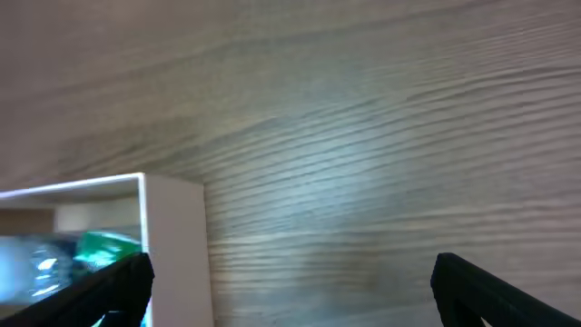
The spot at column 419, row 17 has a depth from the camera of 307 millimeters.
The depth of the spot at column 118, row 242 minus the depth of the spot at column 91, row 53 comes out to -143 millimeters.
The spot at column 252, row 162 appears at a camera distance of 309 millimeters.
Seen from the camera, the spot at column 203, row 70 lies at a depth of 336 millimeters.
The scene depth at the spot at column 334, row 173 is 294 millimeters.
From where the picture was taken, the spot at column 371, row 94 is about 301 millimeters away.
